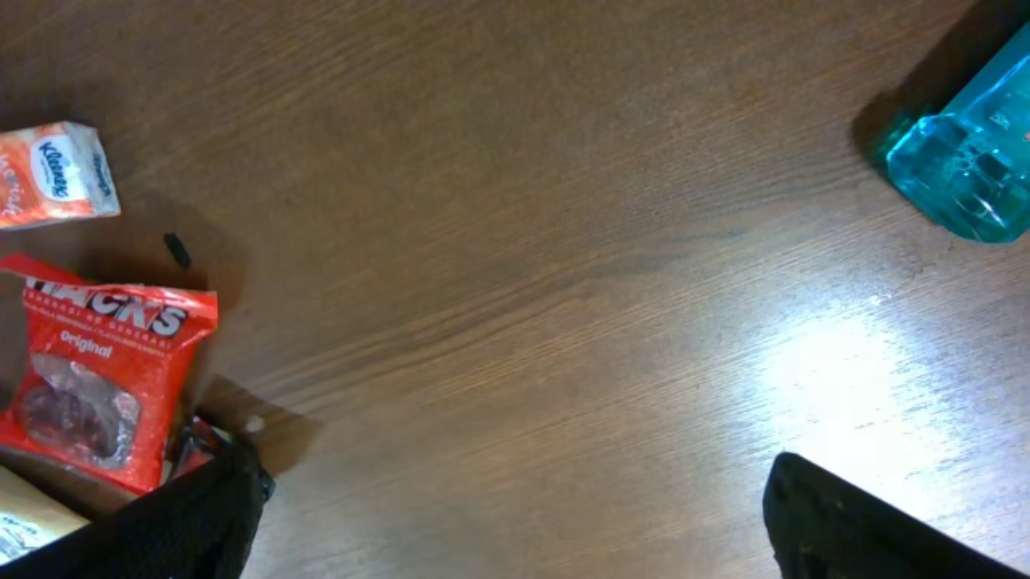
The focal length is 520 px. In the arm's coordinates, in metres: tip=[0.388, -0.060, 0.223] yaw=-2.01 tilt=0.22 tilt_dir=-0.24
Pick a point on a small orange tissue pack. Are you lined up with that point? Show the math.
Small orange tissue pack: at (58, 169)
Where the gripper would land: (529, 264)
Offset right in the picture ≈ -0.265 m
Offset up in the picture ≈ 0.056 m
Picture right, in the arm's axes = (cos(yaw), sin(yaw)) = (cos(-2.01), sin(-2.01)) = (-0.425, -0.905)
Picture up, in the arm's axes = (-sin(yaw), cos(yaw)) = (0.905, -0.425)
Move = offset right × picture right + offset up × picture up = -0.265 × (-0.425, -0.905) + 0.056 × (0.905, -0.425) = (0.163, 0.216) m
Target = tip + move = (0.388, -0.060) + (0.163, 0.216) = (0.551, 0.156) m
Distance to move = √(0.163² + 0.216²) = 0.271 m
Lined up (within 0.02 m)? 0.271 ≥ 0.02, so no
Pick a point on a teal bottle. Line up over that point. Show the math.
Teal bottle: at (966, 153)
Where the gripper would land: (529, 264)
Offset right in the picture ≈ 0.226 m
Offset up in the picture ≈ 0.066 m
Picture right, in the arm's axes = (cos(yaw), sin(yaw)) = (cos(-2.01), sin(-2.01)) = (-0.425, -0.905)
Picture up, in the arm's axes = (-sin(yaw), cos(yaw)) = (0.905, -0.425)
Move = offset right × picture right + offset up × picture up = 0.226 × (-0.425, -0.905) + 0.066 × (0.905, -0.425) = (-0.036, -0.233) m
Target = tip + move = (0.388, -0.060) + (-0.036, -0.233) = (0.352, -0.293) m
Distance to move = √((-0.036)² + (-0.233)²) = 0.236 m
Already lined up (within 0.02 m)? 0.236 ≥ 0.02, so no
